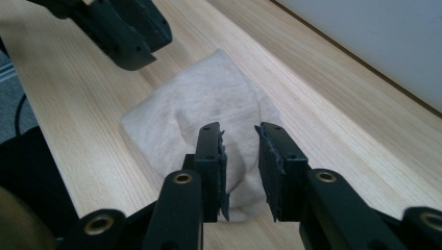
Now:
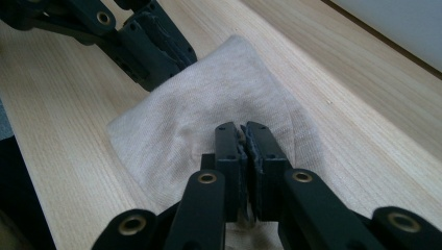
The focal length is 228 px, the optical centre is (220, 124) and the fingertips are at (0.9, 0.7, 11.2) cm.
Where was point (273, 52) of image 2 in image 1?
[253, 59]
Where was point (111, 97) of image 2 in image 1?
[119, 96]
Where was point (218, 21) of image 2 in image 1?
[207, 33]
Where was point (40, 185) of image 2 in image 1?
[62, 165]
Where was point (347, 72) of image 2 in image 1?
[311, 74]
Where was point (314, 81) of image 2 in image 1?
[284, 82]
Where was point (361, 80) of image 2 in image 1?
[322, 81]
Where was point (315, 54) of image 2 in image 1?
[286, 60]
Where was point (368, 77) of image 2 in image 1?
[328, 78]
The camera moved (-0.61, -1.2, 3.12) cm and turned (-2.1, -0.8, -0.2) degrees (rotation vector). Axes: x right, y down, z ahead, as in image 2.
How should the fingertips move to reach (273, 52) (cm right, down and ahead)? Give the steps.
Match in image 1: (253, 59)
Lens distortion: small
With the camera's turn undone = (253, 59) rotated by (2.1, 0.8, 0.2) degrees = (257, 50)
Parallax in x = 257 − 273 = -16 px
Pixels from centre = 257 − 220 = 37 px
Depth = (focal length × move right − pixels from centre × move ahead) / parallax = (228 × (-0.61) − 37 × 3.12) / (-16) = (-139.08 − 115.44) / (-16) = -254.52 / (-16) = 15.9 cm
Right of the camera = (x − centre x) × depth / focal length = (273 − 220) × 15.9 / 228 = 3.7 cm
Down from the camera = (y − centre y) × depth / focal length = (52 − 124) × 15.9 / 228 = -5.0 cm
From the fingertips = (right, down, depth) − fingertips = (3.7, -5.0, 15.9) − (0.9, 0.7, 11.2) = (2.8, -5.7, 4.7) cm
Between the fingers? no
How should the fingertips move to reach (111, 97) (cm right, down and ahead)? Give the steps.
Match in image 1: (119, 96)
Lens distortion: small
With the camera's turn undone = (119, 96) rotated by (2.1, 0.8, 0.2) degrees = (122, 87)
Parallax in x = 122 − 111 = 11 px
Pixels from centre = 122 − 220 = -98 px
Depth = (focal length × move right − pixels from centre × move ahead) / parallax = (228 × (-0.61) − (-98) × 3.12) / 11 = (-139.08 − (-305.76)) / 11 = 166.68 / 11 = 15.2 cm
Right of the camera = (x − centre x) × depth / focal length = (111 − 220) × 15.2 / 228 = -7.3 cm
Down from the camera = (y − centre y) × depth / focal length = (97 − 124) × 15.2 / 228 = -1.8 cm
From the fingertips = (right, down, depth) − fingertips = (-7.3, -1.8, 15.2) − (0.9, 0.7, 11.2) = (-8.2, -2.5, 4.0) cm
Between the fingers? no
